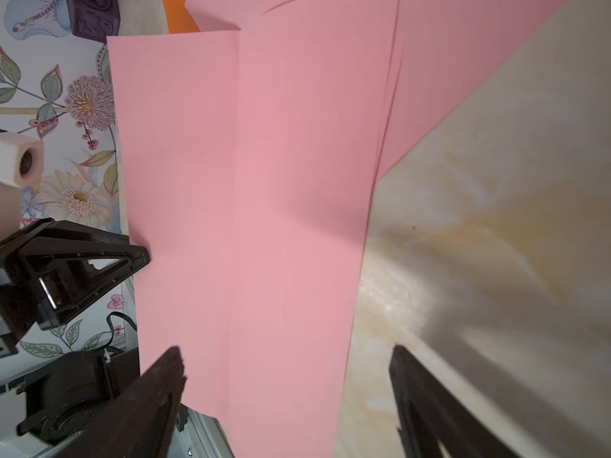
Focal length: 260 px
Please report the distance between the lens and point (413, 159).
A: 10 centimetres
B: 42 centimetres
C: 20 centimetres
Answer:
A
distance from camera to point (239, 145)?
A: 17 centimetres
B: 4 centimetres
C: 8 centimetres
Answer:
A
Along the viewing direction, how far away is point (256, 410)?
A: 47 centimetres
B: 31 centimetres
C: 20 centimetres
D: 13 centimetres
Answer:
C
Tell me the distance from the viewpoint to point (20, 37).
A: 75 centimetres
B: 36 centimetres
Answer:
B
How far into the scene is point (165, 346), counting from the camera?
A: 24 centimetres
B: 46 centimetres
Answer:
A
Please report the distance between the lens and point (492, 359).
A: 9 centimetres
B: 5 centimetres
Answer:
A
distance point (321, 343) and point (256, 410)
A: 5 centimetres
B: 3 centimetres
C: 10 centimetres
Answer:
C
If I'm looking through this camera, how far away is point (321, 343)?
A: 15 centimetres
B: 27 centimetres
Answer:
A
